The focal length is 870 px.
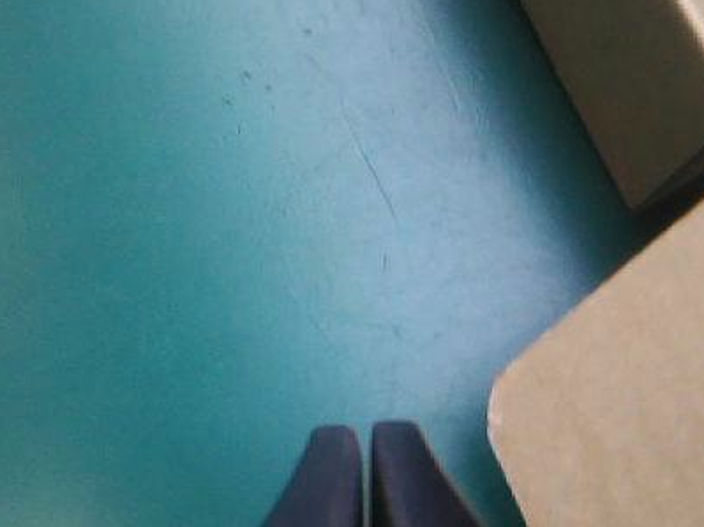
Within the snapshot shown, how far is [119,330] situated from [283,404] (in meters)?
0.065

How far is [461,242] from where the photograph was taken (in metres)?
0.314

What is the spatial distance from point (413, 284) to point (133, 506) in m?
0.121

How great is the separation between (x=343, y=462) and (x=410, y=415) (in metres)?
0.197

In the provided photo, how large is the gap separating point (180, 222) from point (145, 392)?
0.063 m

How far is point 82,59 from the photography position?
34.2 centimetres

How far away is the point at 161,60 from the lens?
340mm

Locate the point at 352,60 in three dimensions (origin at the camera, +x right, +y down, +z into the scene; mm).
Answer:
(0, -79, 337)

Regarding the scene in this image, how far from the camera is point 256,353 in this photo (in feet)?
1.002

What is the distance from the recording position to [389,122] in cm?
32.9

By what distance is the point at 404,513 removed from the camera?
0.091 metres

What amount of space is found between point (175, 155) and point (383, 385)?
0.383 ft

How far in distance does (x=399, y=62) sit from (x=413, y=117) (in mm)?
24

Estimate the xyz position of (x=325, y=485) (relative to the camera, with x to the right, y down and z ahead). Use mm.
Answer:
(-3, 25, 97)

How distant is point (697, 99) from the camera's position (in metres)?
0.258

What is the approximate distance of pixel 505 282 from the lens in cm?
30.9

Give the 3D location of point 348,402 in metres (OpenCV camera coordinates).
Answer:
(-0.001, 0.048, 0.299)

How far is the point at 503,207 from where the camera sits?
31.7cm
